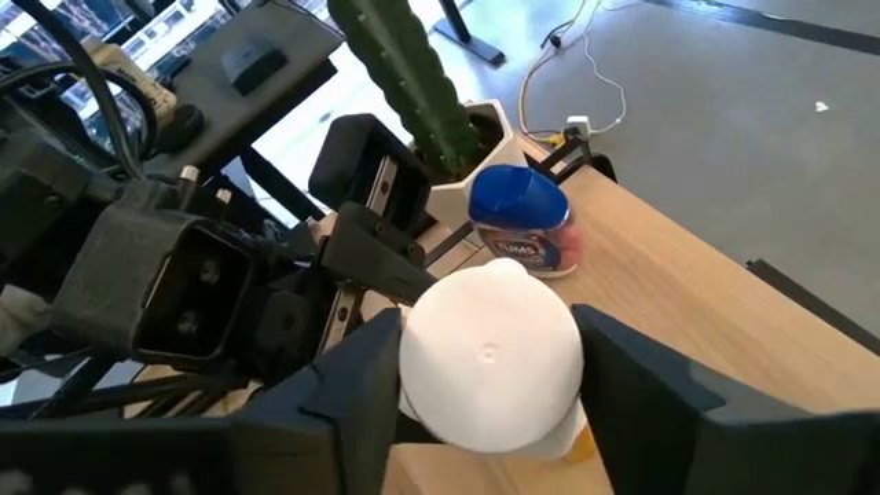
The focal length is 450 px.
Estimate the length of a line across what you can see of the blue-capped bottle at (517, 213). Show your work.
Real span ≈ 8.6 cm
Opposite edges: (471, 190), (580, 245)
Span in pixels = √((580 − 471)² + (245 − 190)²) = 122 px
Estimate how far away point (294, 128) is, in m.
2.95
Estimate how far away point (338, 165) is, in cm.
20.1
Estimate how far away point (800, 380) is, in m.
0.24
